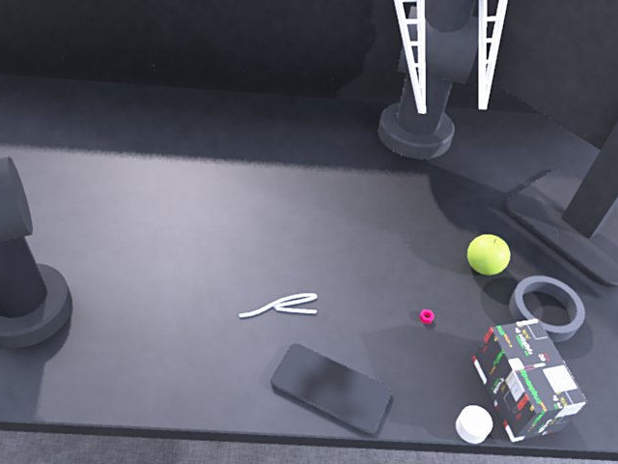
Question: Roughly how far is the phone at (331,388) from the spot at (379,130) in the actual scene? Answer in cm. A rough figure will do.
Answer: 53

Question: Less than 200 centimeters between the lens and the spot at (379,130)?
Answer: yes

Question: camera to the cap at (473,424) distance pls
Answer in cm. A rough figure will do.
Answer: 67

